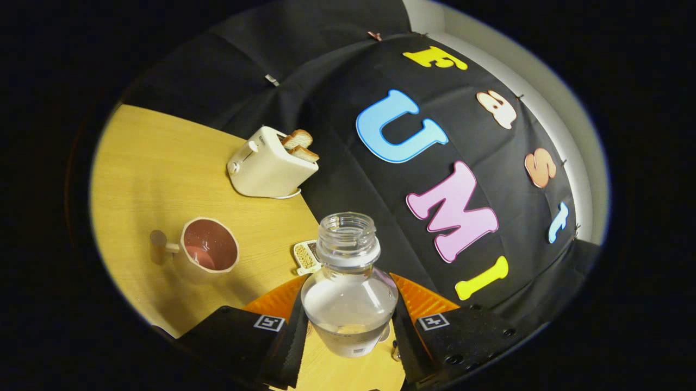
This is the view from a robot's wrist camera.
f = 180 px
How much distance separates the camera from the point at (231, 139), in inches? 21.6
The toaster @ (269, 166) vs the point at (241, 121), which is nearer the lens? toaster @ (269, 166)
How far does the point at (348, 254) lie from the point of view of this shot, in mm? 90
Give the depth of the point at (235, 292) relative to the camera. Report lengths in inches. 8.3
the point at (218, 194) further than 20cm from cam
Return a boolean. true
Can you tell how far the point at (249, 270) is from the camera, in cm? 27.6
